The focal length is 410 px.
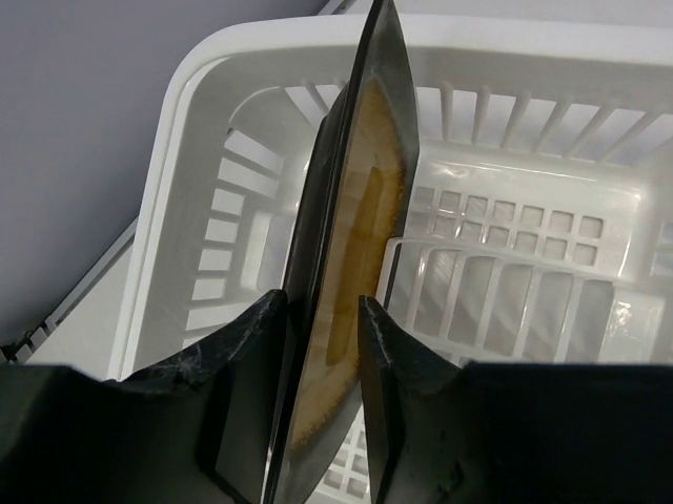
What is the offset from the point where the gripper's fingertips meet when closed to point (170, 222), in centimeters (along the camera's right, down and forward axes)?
(-8.8, -3.6, 8.5)

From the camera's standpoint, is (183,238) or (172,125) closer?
(172,125)

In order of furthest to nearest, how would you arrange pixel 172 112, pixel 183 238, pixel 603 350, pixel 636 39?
pixel 603 350 → pixel 183 238 → pixel 172 112 → pixel 636 39

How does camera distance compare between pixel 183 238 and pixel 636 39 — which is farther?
pixel 183 238

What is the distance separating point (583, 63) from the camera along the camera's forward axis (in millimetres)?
175

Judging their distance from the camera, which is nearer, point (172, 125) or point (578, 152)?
point (172, 125)

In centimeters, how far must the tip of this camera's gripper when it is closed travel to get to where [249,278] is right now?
17.3

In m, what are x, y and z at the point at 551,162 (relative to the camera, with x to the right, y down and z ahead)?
(0.149, -0.065, 0.285)

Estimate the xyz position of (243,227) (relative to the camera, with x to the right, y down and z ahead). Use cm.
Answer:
(-6.7, -2.1, 30.0)

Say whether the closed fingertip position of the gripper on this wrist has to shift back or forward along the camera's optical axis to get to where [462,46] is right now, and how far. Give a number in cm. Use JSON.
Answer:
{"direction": "forward", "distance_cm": 3.8}

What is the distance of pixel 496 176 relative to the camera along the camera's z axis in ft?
1.002

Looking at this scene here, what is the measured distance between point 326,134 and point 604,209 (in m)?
0.235

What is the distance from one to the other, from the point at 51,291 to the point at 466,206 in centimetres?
44.4

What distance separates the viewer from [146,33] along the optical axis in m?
0.302

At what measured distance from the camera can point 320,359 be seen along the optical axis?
0.150m

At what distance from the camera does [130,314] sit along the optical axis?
23.4cm

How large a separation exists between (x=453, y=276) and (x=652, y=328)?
12.4 centimetres

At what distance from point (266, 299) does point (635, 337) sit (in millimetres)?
241

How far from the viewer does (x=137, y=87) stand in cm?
33.2

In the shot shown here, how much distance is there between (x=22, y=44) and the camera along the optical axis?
254mm

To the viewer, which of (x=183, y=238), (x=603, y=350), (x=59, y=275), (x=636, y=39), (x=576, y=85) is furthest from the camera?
(x=59, y=275)

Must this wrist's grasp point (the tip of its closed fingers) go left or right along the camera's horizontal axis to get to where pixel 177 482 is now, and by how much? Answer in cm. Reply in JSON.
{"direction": "left", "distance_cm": 1.7}

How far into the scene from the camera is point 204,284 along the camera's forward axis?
28.2 centimetres

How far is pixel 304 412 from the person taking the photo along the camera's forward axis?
143 mm

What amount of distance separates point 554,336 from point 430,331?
0.283ft

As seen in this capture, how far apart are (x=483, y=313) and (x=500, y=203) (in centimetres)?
8.3

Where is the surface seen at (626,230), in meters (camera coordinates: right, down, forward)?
(0.199, -0.017, 0.281)
